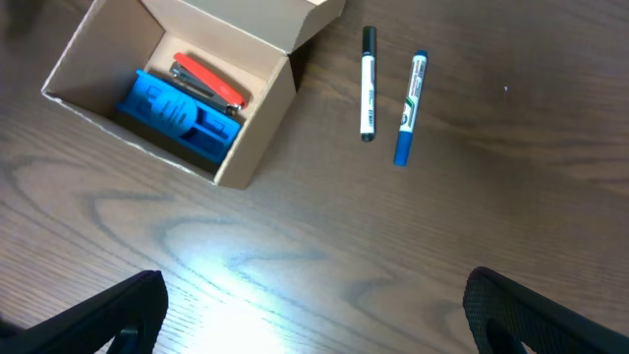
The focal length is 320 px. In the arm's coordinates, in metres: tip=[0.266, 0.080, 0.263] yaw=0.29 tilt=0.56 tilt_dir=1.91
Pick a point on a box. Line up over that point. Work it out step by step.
Box: pixel (241, 34)
Where the gripper would land: (319, 237)
Offset right in the image ~ -0.072 m
Offset up in the image ~ 0.192 m
Image right, in the arm's axes = (cos(yaw), sin(yaw)) = (cos(0.29), sin(0.29)) = (0.958, 0.286)
Image up, in the arm's axes = (-sin(yaw), cos(yaw)) = (-0.286, 0.958)
Move = offset right * image right + offset up * image up = -0.072 * (0.958, 0.286) + 0.192 * (-0.286, 0.958) = (-0.124, 0.163) m
Goal = tip + move = (0.266, 0.080) + (-0.124, 0.163) = (0.142, 0.243) m
Distance to move = sqrt((-0.124)**2 + 0.163**2) = 0.205 m
Lined up already (within 0.02 m)? 0.205 >= 0.02, so no
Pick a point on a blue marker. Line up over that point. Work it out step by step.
Blue marker: pixel (420, 59)
Where the gripper would land: (319, 237)
Offset right in the image ~ 0.117 m
Offset up in the image ~ 0.207 m
Image right, in the arm's axes = (cos(yaw), sin(yaw)) = (cos(0.29), sin(0.29)) = (0.958, 0.286)
Image up, in the arm's axes = (-sin(yaw), cos(yaw)) = (-0.286, 0.958)
Move = offset right * image right + offset up * image up = 0.117 * (0.958, 0.286) + 0.207 * (-0.286, 0.958) = (0.053, 0.232) m
Goal = tip + move = (0.266, 0.080) + (0.053, 0.232) = (0.319, 0.312) m
Distance to move = sqrt(0.053**2 + 0.232**2) = 0.238 m
Lined up already (within 0.02 m)? 0.238 >= 0.02, so no
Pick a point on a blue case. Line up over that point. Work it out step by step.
Blue case: pixel (155, 103)
Where the gripper would land: (319, 237)
Offset right in the image ~ -0.186 m
Offset up in the image ~ 0.150 m
Image right, in the arm's axes = (cos(yaw), sin(yaw)) = (cos(0.29), sin(0.29)) = (0.958, 0.286)
Image up, in the arm's axes = (-sin(yaw), cos(yaw)) = (-0.286, 0.958)
Move = offset right * image right + offset up * image up = -0.186 * (0.958, 0.286) + 0.150 * (-0.286, 0.958) = (-0.221, 0.091) m
Goal = tip + move = (0.266, 0.080) + (-0.221, 0.091) = (0.045, 0.171) m
Distance to move = sqrt((-0.221)**2 + 0.091**2) = 0.239 m
Lined up already (within 0.02 m)? 0.239 >= 0.02, so no
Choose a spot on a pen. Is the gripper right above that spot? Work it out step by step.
Pen: pixel (368, 107)
Where the gripper would land: (319, 237)
Offset right in the image ~ 0.056 m
Offset up in the image ~ 0.148 m
Image right, in the arm's axes = (cos(yaw), sin(yaw)) = (cos(0.29), sin(0.29)) = (0.958, 0.286)
Image up, in the arm's axes = (-sin(yaw), cos(yaw)) = (-0.286, 0.958)
Move = offset right * image right + offset up * image up = 0.056 * (0.958, 0.286) + 0.148 * (-0.286, 0.958) = (0.011, 0.158) m
Goal = tip + move = (0.266, 0.080) + (0.011, 0.158) = (0.277, 0.238) m
Distance to move = sqrt(0.011**2 + 0.158**2) = 0.158 m
Lined up (within 0.02 m)? 0.158 >= 0.02, so no
